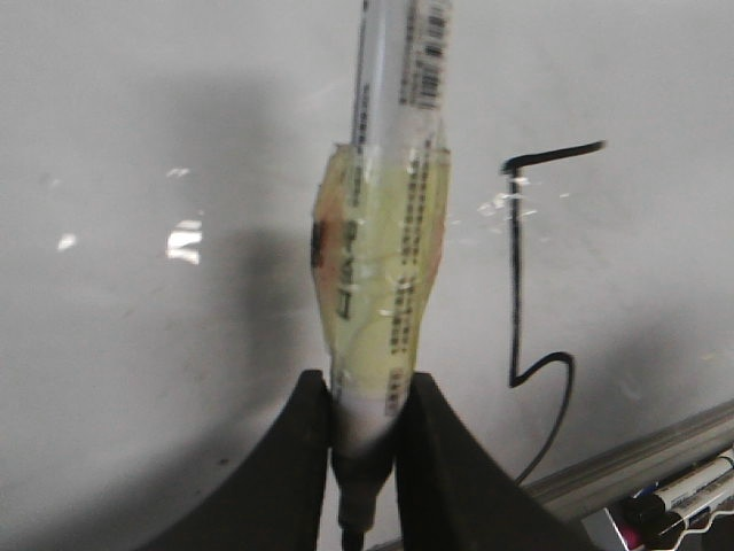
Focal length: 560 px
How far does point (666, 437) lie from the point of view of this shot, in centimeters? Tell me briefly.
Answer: Around 25.0 centimetres.
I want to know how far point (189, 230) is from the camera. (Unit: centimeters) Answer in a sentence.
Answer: That's 13.6 centimetres.
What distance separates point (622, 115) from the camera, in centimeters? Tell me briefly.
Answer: Somewhere near 21.3 centimetres.
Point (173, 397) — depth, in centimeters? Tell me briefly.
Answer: Roughly 13.9 centimetres.
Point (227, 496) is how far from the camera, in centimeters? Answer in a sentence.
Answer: That's 7.2 centimetres.
